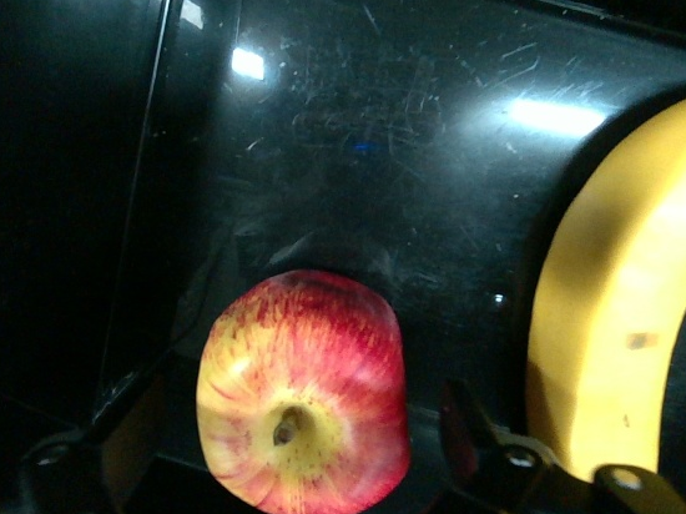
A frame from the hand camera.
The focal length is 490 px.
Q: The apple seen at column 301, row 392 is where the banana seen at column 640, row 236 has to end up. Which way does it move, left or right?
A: left
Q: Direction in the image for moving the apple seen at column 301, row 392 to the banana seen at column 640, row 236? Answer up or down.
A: up
